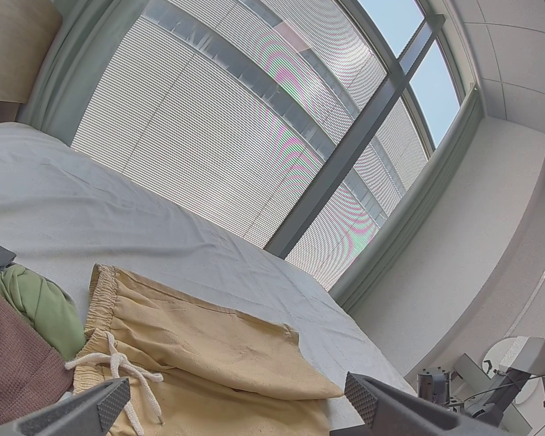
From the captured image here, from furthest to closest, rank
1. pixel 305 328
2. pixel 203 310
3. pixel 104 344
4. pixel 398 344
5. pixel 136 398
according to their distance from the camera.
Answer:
pixel 398 344 > pixel 305 328 > pixel 203 310 > pixel 104 344 > pixel 136 398

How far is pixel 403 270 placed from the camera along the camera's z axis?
1.980m

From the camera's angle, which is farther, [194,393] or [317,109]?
[317,109]

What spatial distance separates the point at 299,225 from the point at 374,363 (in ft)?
3.078

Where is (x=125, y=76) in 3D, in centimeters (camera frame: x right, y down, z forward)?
(-63.1, -68.6, 85.9)

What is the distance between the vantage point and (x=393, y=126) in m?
1.708

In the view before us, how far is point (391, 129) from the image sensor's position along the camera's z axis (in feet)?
5.606

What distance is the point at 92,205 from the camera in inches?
18.10

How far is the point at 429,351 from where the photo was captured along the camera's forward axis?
148.4 centimetres

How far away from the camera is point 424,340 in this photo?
1551 mm

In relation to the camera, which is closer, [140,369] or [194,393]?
[140,369]

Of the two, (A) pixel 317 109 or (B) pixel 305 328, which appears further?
(A) pixel 317 109

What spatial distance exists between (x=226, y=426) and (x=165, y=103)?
122.7 centimetres

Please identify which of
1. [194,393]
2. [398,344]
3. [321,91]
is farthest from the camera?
[398,344]

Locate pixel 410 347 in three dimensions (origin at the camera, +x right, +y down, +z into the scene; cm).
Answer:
(118.0, 99.1, 158.3)

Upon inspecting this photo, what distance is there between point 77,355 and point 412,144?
2.385m

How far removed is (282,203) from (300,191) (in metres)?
0.147

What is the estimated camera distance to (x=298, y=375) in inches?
14.57

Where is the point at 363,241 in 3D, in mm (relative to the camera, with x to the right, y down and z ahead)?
(792, 179, 1955)

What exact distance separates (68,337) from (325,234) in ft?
5.504

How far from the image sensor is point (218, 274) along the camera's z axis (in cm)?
60.5

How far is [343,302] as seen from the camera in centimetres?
191.8

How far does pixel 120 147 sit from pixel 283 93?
925 mm
